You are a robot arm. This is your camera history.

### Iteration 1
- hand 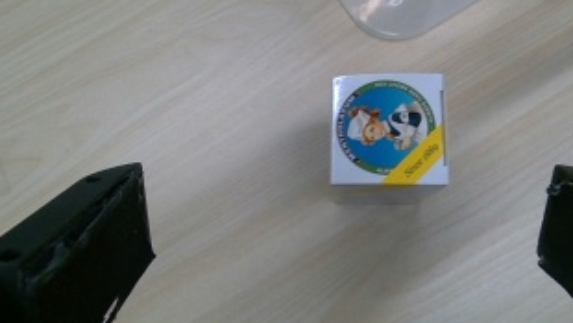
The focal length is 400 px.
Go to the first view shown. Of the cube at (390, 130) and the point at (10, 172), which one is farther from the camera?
The point at (10, 172)
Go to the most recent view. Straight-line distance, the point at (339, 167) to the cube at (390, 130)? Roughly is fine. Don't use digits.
One inch

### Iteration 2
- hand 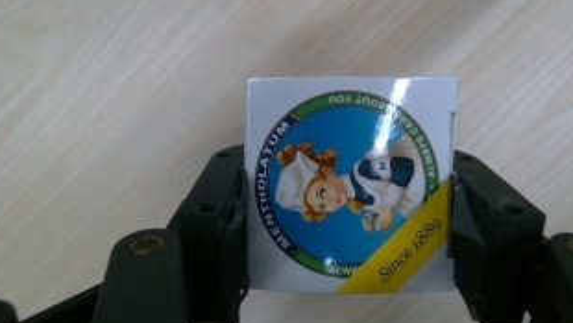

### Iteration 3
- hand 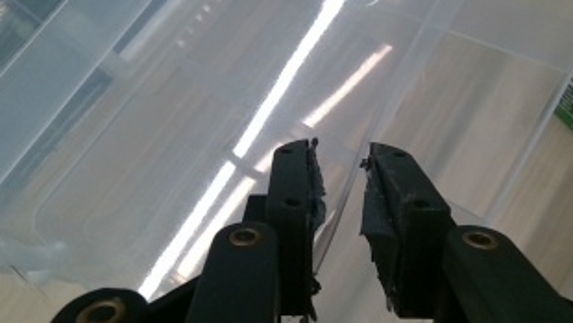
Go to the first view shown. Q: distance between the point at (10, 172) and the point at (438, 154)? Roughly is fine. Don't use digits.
Ten inches
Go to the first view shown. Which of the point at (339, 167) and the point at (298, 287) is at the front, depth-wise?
The point at (339, 167)
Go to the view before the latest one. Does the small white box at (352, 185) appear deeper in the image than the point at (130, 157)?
No
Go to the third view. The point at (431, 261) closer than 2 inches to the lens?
No
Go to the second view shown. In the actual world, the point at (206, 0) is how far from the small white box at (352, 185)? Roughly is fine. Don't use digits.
Five inches
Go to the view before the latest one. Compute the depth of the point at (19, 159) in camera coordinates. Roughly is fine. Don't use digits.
Seven inches
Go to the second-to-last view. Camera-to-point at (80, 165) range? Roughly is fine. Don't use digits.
Seven inches
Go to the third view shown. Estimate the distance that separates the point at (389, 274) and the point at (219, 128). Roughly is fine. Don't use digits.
Nine inches
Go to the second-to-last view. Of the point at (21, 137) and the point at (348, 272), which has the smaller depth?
The point at (348, 272)
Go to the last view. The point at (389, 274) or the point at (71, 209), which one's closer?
The point at (389, 274)
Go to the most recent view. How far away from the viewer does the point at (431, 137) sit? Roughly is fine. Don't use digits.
Twelve inches
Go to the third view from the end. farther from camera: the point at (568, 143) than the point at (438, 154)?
Yes
